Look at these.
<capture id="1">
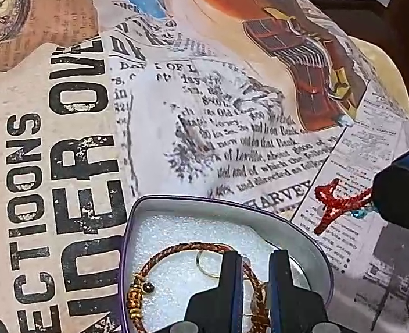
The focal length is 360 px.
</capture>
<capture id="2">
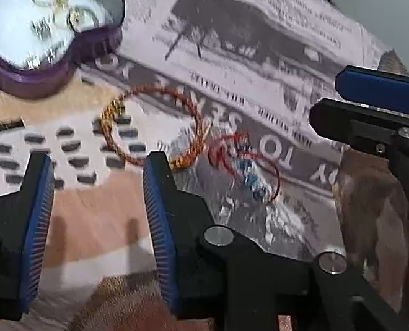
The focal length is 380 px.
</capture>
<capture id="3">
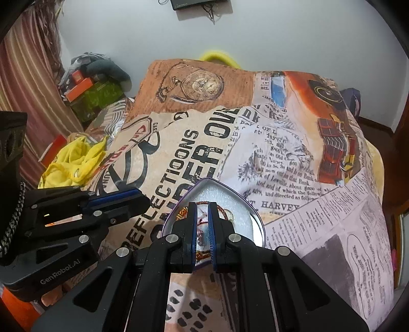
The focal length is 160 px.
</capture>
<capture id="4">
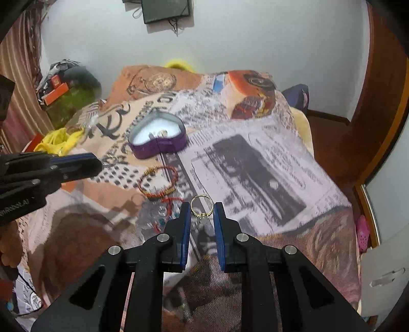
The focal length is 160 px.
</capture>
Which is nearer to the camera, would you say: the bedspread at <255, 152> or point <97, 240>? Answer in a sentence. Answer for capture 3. Comparing how far the bedspread at <255, 152> and point <97, 240> are from the camera, the nearer is point <97, 240>.
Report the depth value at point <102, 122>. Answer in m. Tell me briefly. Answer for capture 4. In camera coordinates, point <102, 122> has a depth of 0.330 m.
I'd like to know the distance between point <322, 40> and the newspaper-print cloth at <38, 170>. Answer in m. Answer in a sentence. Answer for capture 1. Between point <322, 40> and the newspaper-print cloth at <38, 170>, the distance is 0.342 m.
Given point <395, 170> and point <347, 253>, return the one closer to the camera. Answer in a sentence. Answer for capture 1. Looking at point <395, 170> and point <347, 253>, what sits nearer the lens is point <395, 170>.
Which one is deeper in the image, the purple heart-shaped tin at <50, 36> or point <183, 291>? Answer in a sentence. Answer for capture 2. Comparing how far point <183, 291> and the purple heart-shaped tin at <50, 36> are from the camera, the farther is the purple heart-shaped tin at <50, 36>.
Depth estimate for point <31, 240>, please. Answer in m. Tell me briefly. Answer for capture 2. Point <31, 240> has a depth from the camera of 0.081 m.
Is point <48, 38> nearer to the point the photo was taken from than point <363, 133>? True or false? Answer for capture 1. False
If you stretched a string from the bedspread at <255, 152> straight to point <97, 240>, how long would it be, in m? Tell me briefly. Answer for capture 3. Straight-line distance, the bedspread at <255, 152> to point <97, 240>: 0.206 m.
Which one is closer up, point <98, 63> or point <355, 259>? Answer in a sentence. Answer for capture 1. Between point <355, 259> and point <98, 63>, the nearer to the camera turns out to be point <355, 259>.
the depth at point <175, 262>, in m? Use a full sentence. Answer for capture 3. The distance between the camera and point <175, 262> comes out to 0.065 m.
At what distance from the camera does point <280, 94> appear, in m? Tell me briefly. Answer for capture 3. Point <280, 94> lies at roughly 0.413 m from the camera.
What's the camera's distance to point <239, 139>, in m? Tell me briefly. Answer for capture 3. Looking through the camera, point <239, 139> is about 0.231 m away.
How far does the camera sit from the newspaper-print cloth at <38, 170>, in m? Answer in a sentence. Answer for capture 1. The image puts the newspaper-print cloth at <38, 170> at a depth of 0.197 m.
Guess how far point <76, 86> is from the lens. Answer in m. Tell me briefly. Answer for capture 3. Point <76, 86> lies at roughly 0.922 m from the camera.
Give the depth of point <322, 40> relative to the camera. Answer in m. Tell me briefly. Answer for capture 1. The distance from the camera to point <322, 40> is 0.390 m.
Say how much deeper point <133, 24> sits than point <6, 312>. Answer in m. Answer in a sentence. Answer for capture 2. Compared with point <6, 312>, point <133, 24> is farther from the lens by 0.198 m.
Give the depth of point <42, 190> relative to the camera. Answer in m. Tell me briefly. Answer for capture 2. The camera sees point <42, 190> at a depth of 0.099 m.
